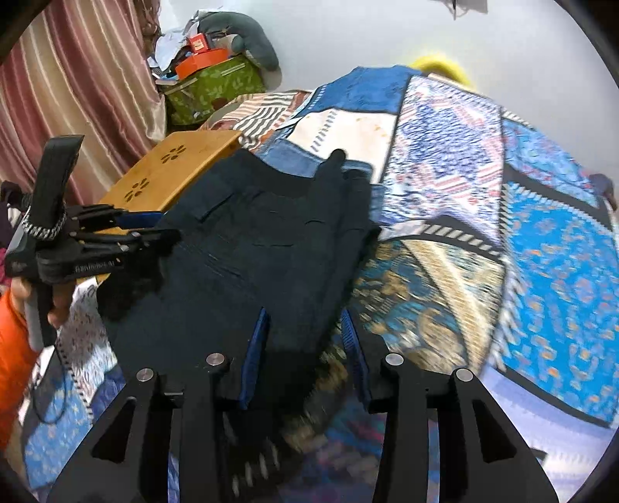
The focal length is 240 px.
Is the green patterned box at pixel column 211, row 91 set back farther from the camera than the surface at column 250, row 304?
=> Yes.
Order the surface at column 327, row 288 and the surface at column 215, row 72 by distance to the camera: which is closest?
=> The surface at column 327, row 288.
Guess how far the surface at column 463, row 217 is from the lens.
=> About 6.7 in.
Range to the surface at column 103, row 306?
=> About 7.0 in.
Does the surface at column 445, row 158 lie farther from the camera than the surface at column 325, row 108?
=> No.
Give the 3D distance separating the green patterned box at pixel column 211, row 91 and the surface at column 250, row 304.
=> About 50.3 in.
